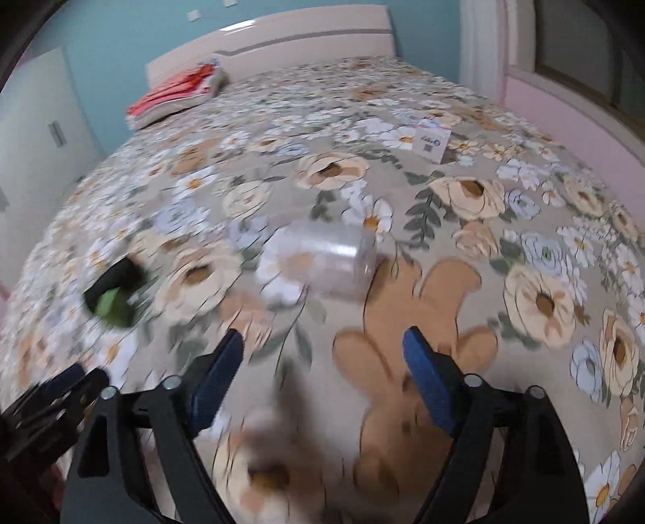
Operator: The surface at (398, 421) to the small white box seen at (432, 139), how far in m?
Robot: ~0.325 meters
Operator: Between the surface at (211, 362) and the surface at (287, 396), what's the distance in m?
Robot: ~0.070 meters
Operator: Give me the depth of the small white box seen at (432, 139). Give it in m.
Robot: ~0.279 meters
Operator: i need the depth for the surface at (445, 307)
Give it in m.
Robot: ~0.156 meters
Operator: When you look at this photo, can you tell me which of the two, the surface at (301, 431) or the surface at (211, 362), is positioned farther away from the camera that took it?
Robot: The surface at (301, 431)
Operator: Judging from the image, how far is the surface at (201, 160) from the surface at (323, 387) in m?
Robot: ~0.445 meters
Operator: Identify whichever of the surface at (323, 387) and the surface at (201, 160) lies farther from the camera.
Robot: The surface at (201, 160)
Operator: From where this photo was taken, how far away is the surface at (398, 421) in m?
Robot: ~0.115 meters
